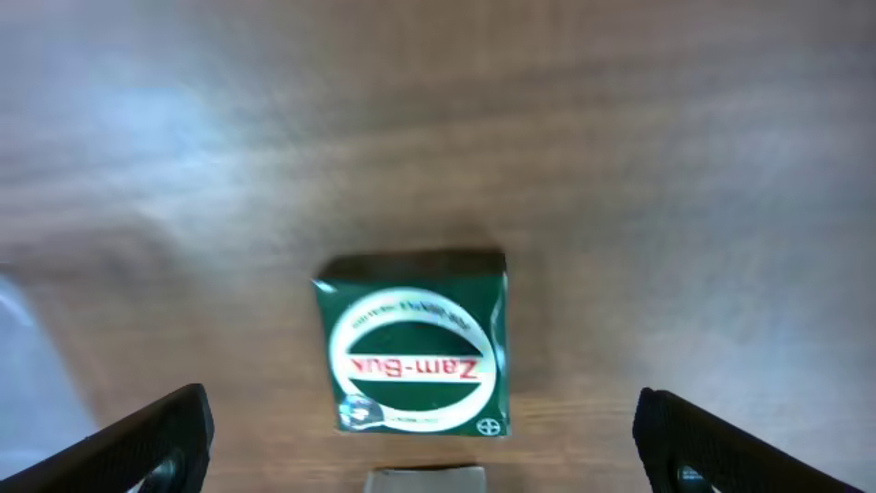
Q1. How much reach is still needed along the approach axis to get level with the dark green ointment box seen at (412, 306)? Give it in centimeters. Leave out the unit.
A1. 5.2

